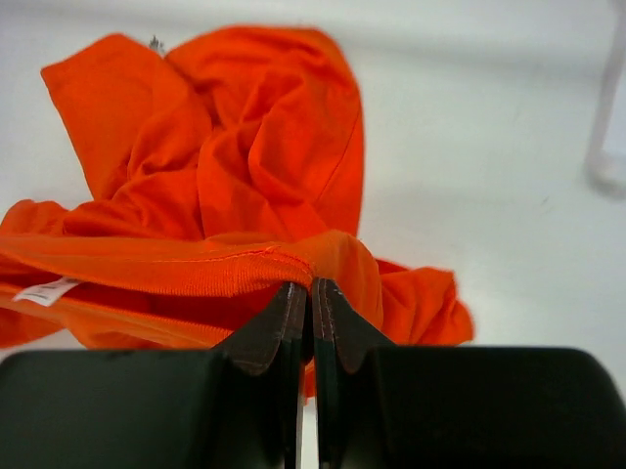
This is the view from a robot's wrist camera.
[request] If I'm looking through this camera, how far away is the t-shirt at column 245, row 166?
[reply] Maybe 30.5cm.
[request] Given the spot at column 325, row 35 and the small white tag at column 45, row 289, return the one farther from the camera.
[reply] The spot at column 325, row 35.
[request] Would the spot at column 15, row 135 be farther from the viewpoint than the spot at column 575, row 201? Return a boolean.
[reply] True
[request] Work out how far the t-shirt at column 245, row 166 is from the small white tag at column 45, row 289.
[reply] Roughly 16.5cm in a straight line.
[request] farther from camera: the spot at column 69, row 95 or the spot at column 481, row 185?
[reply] Probably the spot at column 69, row 95.
